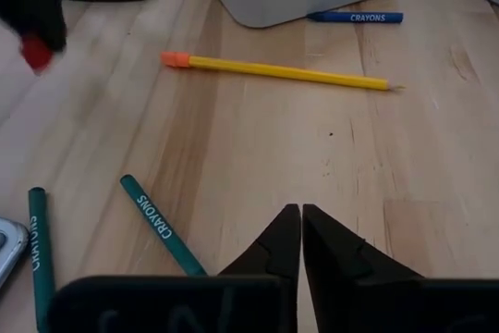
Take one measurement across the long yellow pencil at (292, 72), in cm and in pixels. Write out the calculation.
Physical span ≈ 17.8 cm
Endpoints: (161, 58), (389, 83)
Apparent span = √((389 − 161)² + (83 − 58)²) = 229 px
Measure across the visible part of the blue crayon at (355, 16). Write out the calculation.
Physical span ≈ 8.7 cm
Endpoints: (307, 16), (402, 17)
Apparent span = √((402 − 307)² + (17 − 16)²) = 95 px
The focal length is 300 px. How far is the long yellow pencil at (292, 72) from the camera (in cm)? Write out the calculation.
Depth = focal length × physical span / apparent span = 300 × 17.8 / 229 = 23.3 cm
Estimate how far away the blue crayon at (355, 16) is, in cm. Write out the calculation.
Depth = focal length × physical span / apparent span = 300 × 8.7 / 95 = 27.5 cm
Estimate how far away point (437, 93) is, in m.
0.23
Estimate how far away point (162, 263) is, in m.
0.16
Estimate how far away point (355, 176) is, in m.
0.19
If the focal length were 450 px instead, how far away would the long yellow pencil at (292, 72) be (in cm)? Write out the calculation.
Depth = focal length × physical span / apparent span = 450 × 17.8 / 229 = 35.0 cm
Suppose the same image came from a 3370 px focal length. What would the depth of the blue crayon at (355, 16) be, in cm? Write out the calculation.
Depth = focal length × physical span / apparent span = 3370 × 8.7 / 95 = 308.6 cm
